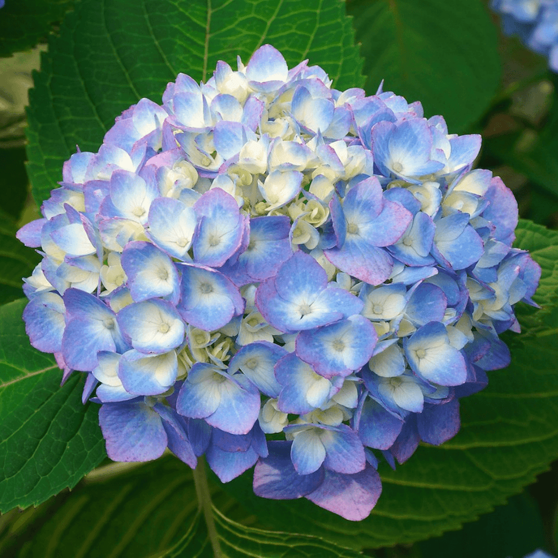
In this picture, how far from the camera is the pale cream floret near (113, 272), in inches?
13.2
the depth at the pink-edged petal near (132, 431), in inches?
13.6
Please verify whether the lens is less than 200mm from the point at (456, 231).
nope
